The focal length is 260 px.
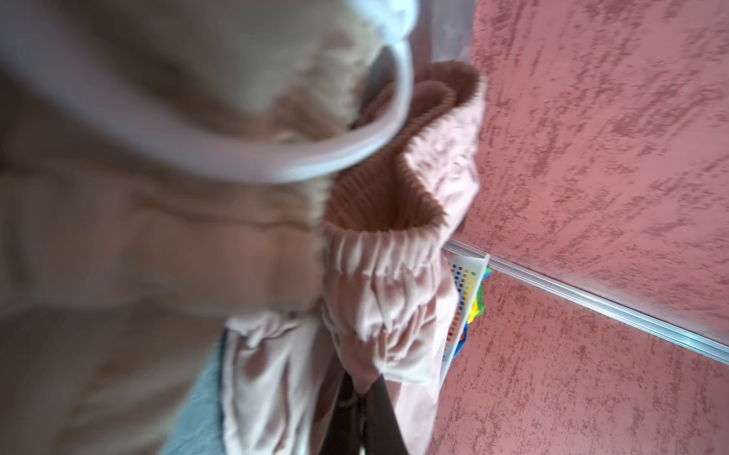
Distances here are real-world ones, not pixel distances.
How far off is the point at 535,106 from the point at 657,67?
0.109m

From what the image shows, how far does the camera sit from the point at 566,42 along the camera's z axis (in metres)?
0.268

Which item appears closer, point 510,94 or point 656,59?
point 656,59

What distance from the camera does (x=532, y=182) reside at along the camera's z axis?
18.42 inches

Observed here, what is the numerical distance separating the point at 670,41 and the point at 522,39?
0.117m

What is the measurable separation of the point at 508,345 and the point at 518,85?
740mm

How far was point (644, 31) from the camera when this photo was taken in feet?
0.766

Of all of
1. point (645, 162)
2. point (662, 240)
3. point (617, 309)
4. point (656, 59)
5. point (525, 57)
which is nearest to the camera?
point (656, 59)

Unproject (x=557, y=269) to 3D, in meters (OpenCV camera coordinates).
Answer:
(0.541, 0.111, 0.735)

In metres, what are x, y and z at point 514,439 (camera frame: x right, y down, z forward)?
(0.418, 0.552, 0.731)

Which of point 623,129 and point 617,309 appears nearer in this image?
point 623,129

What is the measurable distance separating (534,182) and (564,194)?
5.0cm

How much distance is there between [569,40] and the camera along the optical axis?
0.265 m

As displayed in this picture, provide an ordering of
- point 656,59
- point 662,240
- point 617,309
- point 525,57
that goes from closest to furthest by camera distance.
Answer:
point 656,59 < point 525,57 < point 662,240 < point 617,309

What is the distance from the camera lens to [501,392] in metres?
0.774

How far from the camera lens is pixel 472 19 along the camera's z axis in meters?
0.251

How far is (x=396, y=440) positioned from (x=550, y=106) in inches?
15.96

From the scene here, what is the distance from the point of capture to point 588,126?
1.085 feet

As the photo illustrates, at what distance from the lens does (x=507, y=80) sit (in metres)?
0.332

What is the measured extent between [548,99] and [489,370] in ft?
2.444

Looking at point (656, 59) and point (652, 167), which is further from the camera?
point (652, 167)

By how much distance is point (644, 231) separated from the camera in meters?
0.437

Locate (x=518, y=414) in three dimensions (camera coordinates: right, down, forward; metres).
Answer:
(0.438, 0.498, 0.746)
